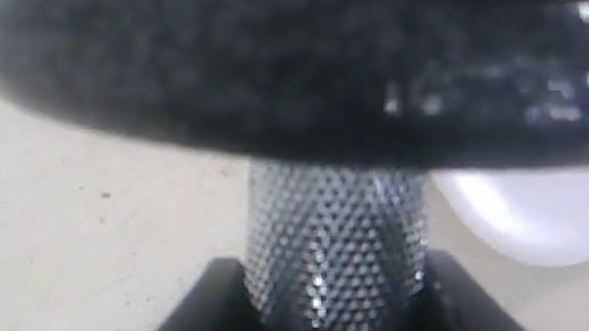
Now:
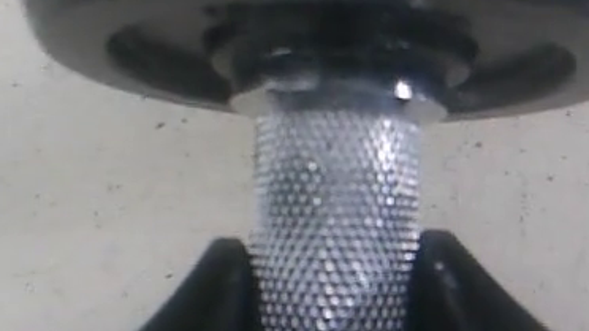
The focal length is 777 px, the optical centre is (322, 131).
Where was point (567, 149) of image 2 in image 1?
hidden
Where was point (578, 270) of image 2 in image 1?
out of view
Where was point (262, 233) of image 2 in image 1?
moved
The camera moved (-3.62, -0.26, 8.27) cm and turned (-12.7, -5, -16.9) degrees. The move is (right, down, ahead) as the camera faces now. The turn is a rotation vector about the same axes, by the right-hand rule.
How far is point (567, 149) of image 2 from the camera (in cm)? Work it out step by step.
In image 1: hidden, so can't triangulate
Depth ~ 17.4 cm
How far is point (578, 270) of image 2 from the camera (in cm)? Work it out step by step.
In image 1: out of view, so can't triangulate
Depth ~ 16.4 cm
